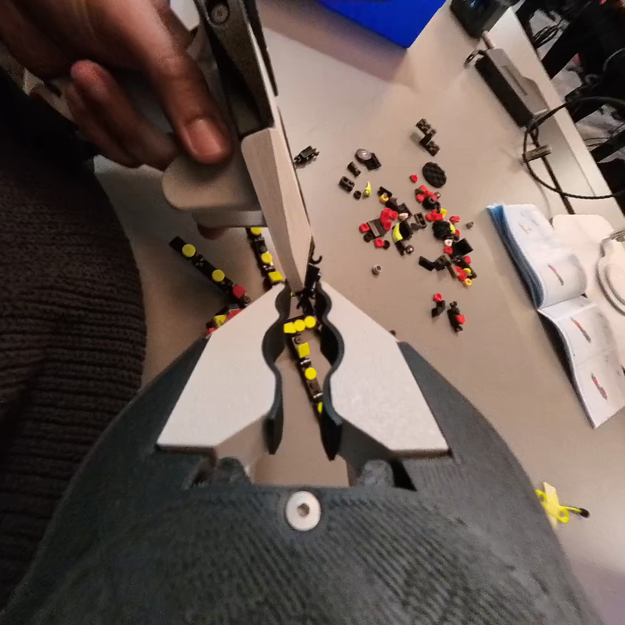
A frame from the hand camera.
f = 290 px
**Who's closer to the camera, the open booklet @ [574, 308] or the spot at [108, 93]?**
The nearer one is the spot at [108, 93].

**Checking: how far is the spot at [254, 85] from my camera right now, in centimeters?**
It's 10.3 centimeters away.

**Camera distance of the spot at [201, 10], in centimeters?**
I'd say 9.7 centimeters.

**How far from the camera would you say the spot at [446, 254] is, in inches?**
It's 11.9 inches away.

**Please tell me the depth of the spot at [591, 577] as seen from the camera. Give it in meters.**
Somewhere near 0.252 meters.

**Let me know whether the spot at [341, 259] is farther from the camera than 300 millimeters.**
No.

